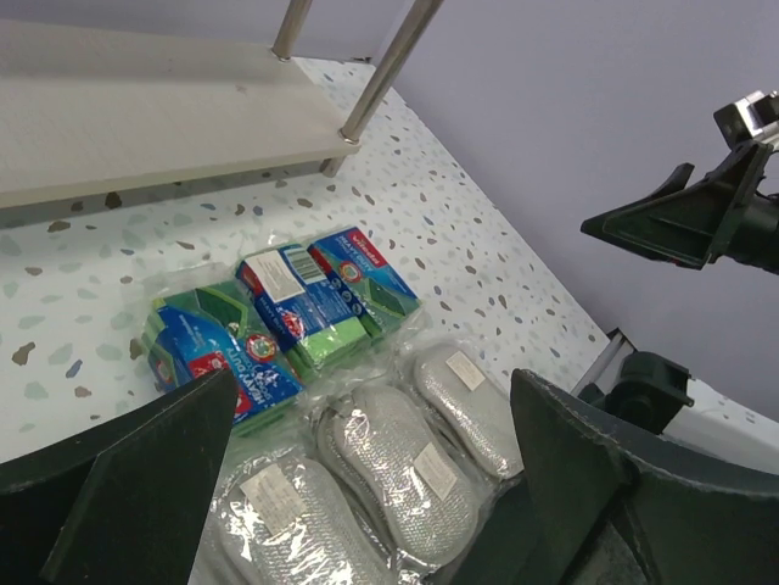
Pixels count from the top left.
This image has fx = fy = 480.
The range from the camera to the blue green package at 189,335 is 0.351 m.
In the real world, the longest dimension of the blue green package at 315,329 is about 0.119 m.
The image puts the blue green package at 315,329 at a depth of 0.413 m.
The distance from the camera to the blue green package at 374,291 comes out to 0.480 m.
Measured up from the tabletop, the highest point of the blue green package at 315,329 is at 0.066 m.
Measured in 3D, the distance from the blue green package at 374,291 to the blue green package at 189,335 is 0.187 m.
